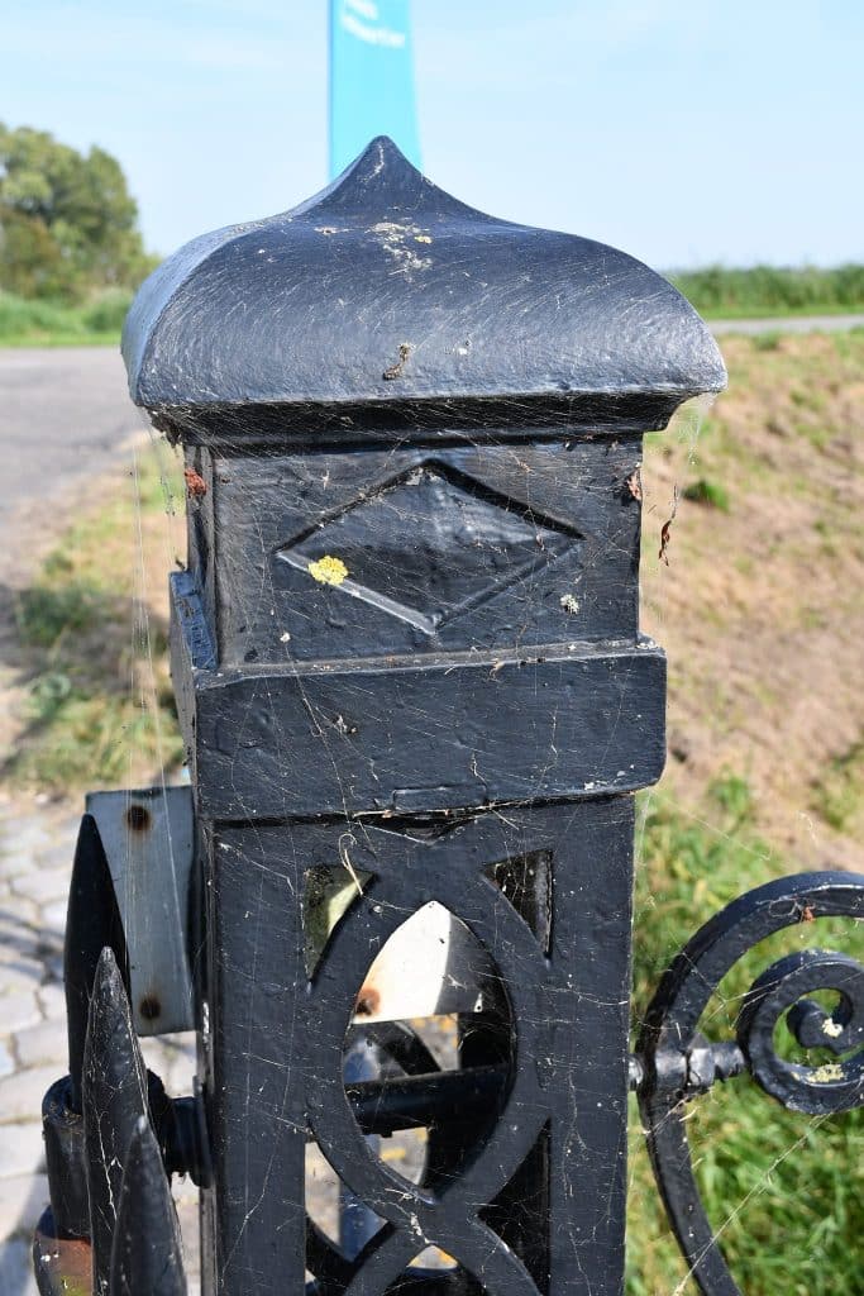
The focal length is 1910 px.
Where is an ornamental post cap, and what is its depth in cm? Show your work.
Pixel: (409, 313)
Endpoints: (133, 303), (709, 333)
Apparent size = sqrt((709 - 133)^2 + (333 - 303)^2) = 577 px
Physical size ≈ 18.4 cm
Depth = focal length * physical size / apparent size = 1910 * 18.4 / 577 = 60.9 cm
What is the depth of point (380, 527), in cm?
62.0
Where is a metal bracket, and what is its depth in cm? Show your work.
Pixel: (152, 896)
Endpoints: (142, 790), (167, 1030)
Apparent size = sqrt((167 - 142)^2 + (1030 - 790)^2) = 241 px
Physical size ≈ 10.0 cm
Depth = focal length * physical size / apparent size = 1910 * 10.0 / 241 = 79.3 cm
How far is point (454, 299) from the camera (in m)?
0.61
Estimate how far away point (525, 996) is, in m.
0.66
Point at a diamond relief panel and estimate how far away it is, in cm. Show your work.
Pixel: (429, 547)
Endpoints: (278, 557), (577, 537)
Apparent size = sqrt((577 - 278)^2 + (557 - 537)^2) = 300 px
Physical size ≈ 9.8 cm
Depth = focal length * physical size / apparent size = 1910 * 9.8 / 300 = 62.4 cm
